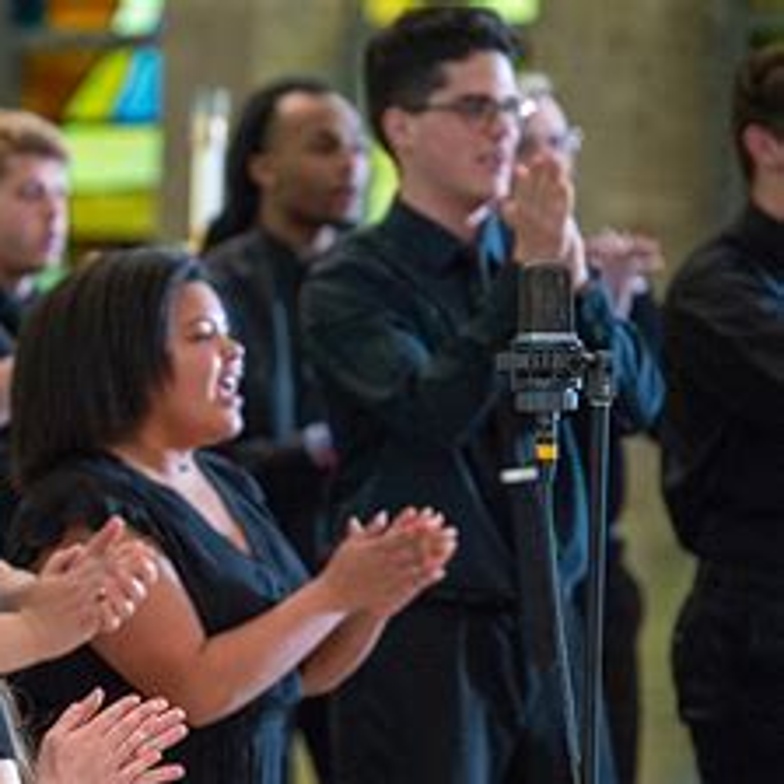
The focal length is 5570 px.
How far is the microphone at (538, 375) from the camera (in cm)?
695.8
